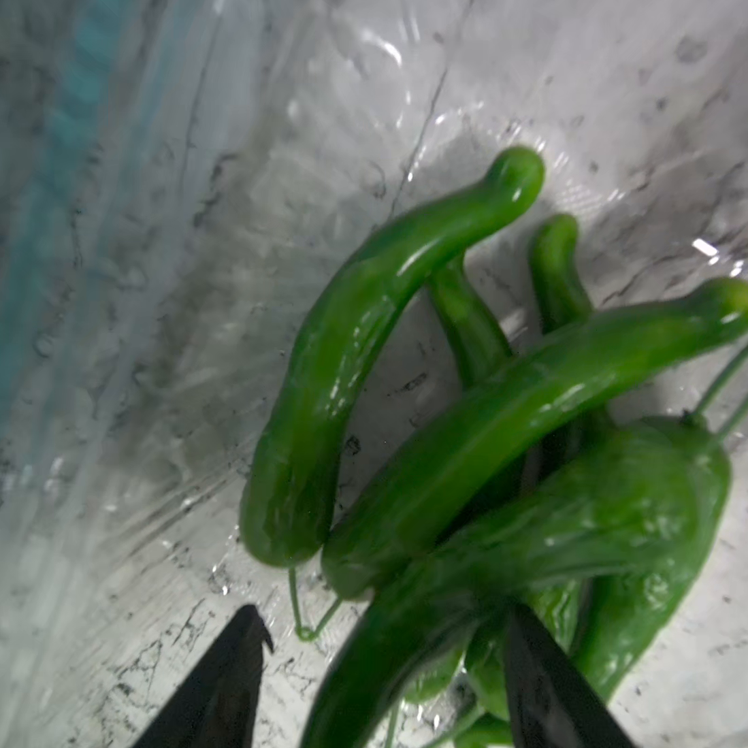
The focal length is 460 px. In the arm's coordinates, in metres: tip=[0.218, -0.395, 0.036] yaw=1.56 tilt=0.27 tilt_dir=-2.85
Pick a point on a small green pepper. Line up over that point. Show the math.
Small green pepper: at (288, 501)
Going straight down, the gripper lands at: (370, 624)
Offset right in the image ≈ -0.017 m
Offset up in the image ≈ 0.023 m
Image right, in the arm's axes = (cos(yaw), sin(yaw)) = (cos(1.56), sin(1.56)) = (0.011, 1.000)
Image up, in the arm's axes = (-sin(yaw), cos(yaw)) = (-1.000, 0.011)
Move = offset right · image right + offset up · image up = -0.017 · (0.011, 1.000) + 0.023 · (-1.000, 0.011) = (-0.023, -0.017) m
New position = tip + move = (0.218, -0.395) + (-0.023, -0.017) = (0.195, -0.412) m
Distance to move = √((-0.023)² + (-0.017)²) = 0.029 m
Lined up already (within 0.02 m)? 0.029 ≥ 0.02, so no
